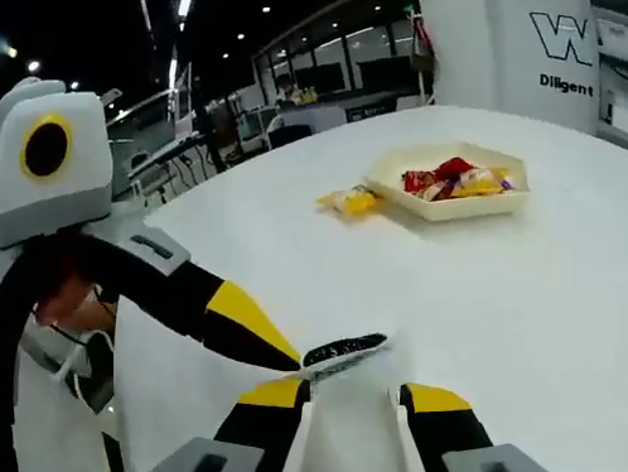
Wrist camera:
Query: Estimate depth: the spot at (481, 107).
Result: about 191.3cm
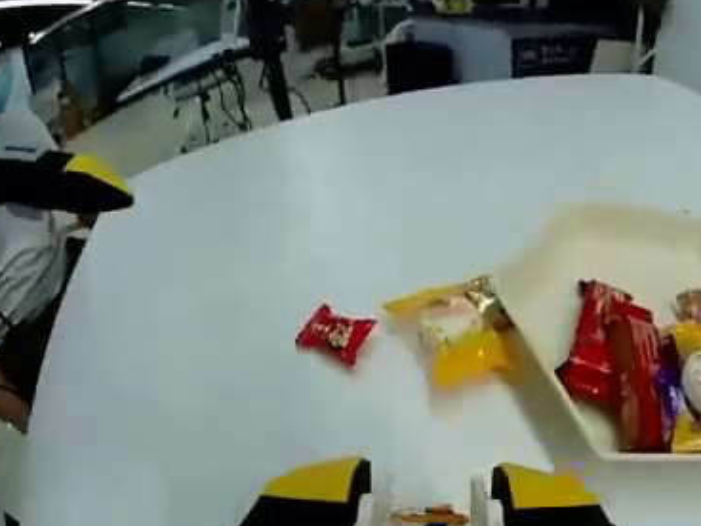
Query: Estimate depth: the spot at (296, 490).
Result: about 8.4cm
